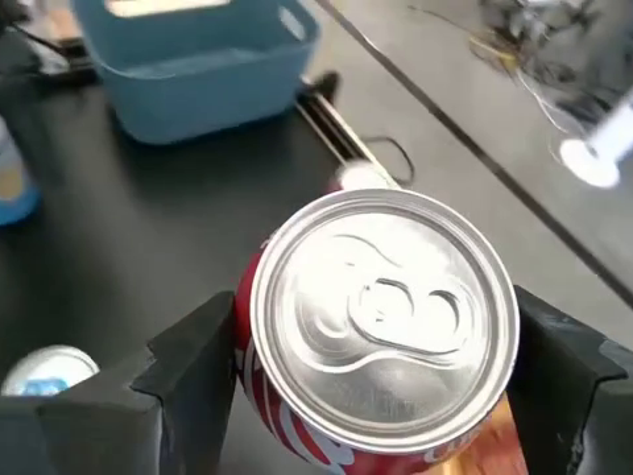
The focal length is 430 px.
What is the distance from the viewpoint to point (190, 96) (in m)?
0.491

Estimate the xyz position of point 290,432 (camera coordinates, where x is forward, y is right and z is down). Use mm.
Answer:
(90, -5, 41)

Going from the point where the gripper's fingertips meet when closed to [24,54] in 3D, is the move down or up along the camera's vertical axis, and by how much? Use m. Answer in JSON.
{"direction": "up", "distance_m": 0.145}

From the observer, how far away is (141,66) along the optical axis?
59.8 centimetres

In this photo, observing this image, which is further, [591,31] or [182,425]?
[591,31]

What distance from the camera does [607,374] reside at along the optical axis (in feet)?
0.216

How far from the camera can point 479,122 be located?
2.155 m

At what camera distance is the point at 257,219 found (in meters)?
0.518

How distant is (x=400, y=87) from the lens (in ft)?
7.217

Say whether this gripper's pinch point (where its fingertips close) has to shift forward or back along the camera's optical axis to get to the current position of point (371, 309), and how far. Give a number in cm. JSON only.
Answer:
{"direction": "back", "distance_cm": 2.2}

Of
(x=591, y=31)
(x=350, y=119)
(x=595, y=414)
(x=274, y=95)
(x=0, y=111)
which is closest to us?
(x=595, y=414)

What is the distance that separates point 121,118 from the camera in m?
0.511

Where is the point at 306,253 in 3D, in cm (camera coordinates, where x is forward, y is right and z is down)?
(9.3, -0.2, 0.4)

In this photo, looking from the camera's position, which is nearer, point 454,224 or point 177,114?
point 454,224

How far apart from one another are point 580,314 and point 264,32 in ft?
5.041

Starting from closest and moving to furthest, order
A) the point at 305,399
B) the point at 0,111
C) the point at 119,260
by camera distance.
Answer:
the point at 305,399 → the point at 0,111 → the point at 119,260

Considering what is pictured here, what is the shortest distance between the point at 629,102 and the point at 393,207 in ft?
7.541

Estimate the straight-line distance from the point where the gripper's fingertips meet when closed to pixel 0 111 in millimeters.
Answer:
325

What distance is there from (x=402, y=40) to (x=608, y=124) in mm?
1147

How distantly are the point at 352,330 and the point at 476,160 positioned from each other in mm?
2081

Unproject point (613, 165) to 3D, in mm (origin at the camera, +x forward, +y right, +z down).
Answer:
(2075, 1428, -345)

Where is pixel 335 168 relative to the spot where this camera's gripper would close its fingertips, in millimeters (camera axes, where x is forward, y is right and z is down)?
(481, 18, -114)

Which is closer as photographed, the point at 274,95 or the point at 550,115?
the point at 274,95

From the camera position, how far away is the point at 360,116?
2.008 m

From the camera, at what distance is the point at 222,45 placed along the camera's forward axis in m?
0.636

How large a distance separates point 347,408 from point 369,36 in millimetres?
2618

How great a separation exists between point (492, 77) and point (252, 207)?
91.77 inches
